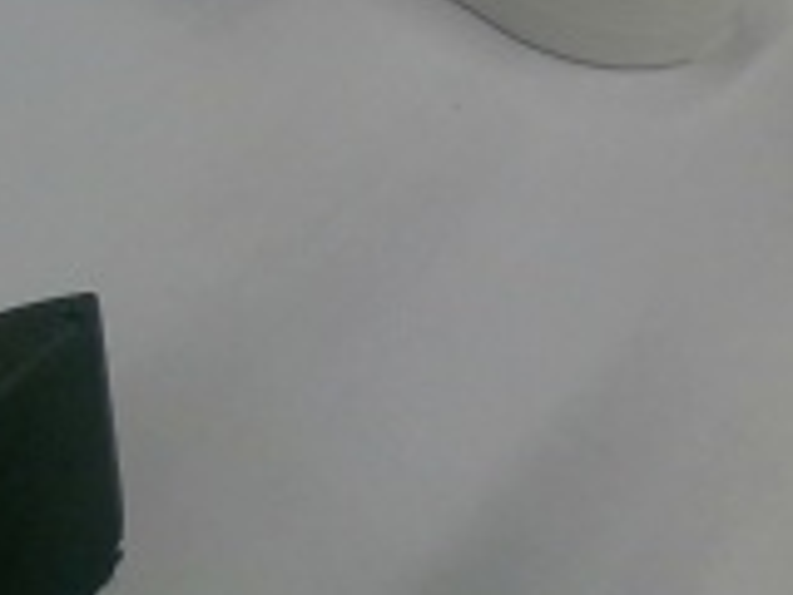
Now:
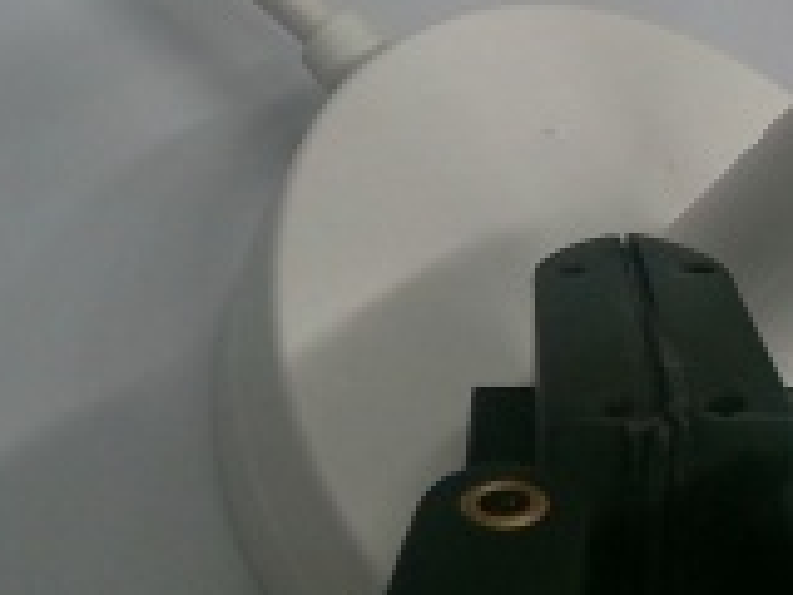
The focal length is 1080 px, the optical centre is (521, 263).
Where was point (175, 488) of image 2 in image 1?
out of view
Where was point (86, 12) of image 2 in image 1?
out of view
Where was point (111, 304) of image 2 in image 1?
out of view
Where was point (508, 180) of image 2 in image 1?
out of view
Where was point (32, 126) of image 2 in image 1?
out of view
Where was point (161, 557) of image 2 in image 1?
out of view
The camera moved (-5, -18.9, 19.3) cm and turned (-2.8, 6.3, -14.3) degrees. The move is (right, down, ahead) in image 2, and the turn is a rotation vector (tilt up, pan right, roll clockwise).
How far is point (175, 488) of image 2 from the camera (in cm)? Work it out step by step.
Same point in image 1: out of view, so can't triangulate
Depth: about 12.4 cm
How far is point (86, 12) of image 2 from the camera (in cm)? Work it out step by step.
Same point in image 1: out of view, so can't triangulate
Depth: about 15.0 cm
